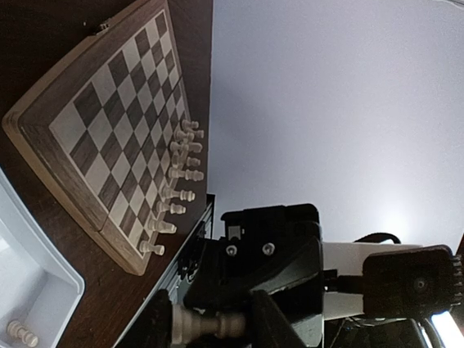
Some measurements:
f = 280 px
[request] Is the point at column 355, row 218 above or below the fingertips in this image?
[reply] Above
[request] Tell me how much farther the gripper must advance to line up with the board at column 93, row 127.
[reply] 16.3 centimeters
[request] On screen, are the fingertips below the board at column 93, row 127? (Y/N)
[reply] Y
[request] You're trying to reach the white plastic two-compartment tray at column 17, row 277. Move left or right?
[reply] Left
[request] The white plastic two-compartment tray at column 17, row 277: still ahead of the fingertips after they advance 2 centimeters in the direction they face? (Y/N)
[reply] Y
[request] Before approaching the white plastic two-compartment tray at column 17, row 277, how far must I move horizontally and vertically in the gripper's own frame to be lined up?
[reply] 15.7 centimeters to the left and 7.1 centimeters down
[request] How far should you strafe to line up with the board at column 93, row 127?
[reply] 10.9 centimeters to the left
